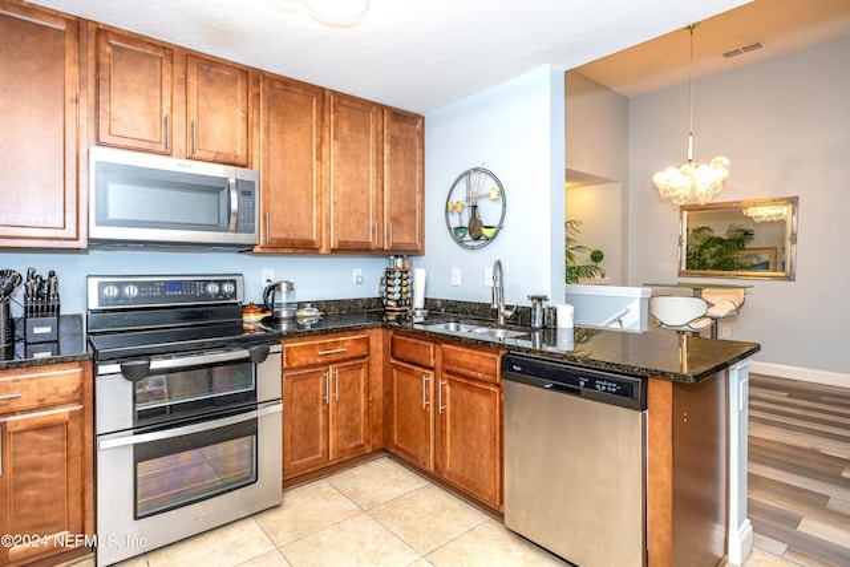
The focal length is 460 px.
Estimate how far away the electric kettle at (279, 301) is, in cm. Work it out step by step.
Opposite edges: (280, 280), (280, 318)
Actual size: about 25.8 cm
Size in the image = 318 - 280 = 38 px
Distance from the camera = focal length * actual size / size in the image = 460 * 25.8 / 38 = 312.3 cm
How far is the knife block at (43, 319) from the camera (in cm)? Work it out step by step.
Opposite edges: (38, 301), (38, 343)
Actual size: about 19.6 cm
Size in the image = 343 - 301 = 42 px
Distance from the camera = focal length * actual size / size in the image = 460 * 19.6 / 42 = 214.7 cm
